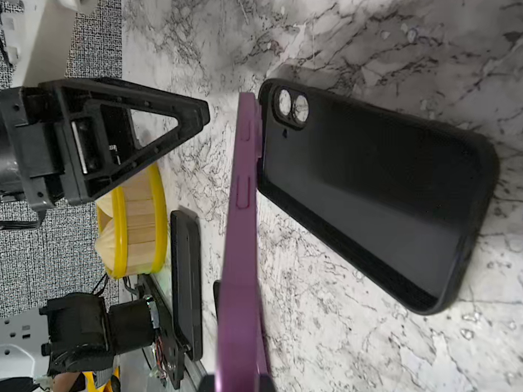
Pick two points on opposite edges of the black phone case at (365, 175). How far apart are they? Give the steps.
Real size: about 7.2 cm
Edge pixels: (342, 256), (385, 110)
Size in pixels = sqrt((385 - 342)^2 + (256 - 110)^2) = 152 px
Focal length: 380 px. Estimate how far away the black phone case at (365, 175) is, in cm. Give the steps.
Distance from the camera = focal length * real size / size in pixels = 380 * 7.2 / 152 = 18.0 cm
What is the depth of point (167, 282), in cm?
51.0
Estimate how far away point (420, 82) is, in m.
0.160
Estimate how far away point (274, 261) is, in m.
0.269
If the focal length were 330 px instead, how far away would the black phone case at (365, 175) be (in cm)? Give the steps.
Distance from the camera = focal length * real size / size in pixels = 330 * 7.2 / 152 = 15.6 cm
